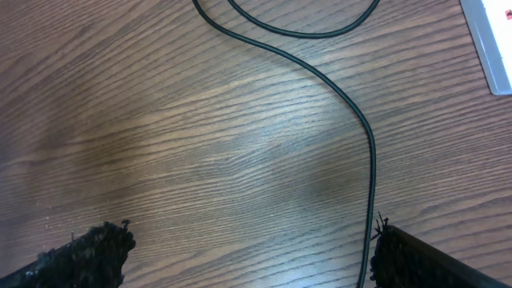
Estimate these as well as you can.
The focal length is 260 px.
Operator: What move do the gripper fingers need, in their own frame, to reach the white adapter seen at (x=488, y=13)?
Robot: right by 18 centimeters, up by 8 centimeters, forward by 15 centimeters
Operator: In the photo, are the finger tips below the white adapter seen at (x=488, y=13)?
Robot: yes
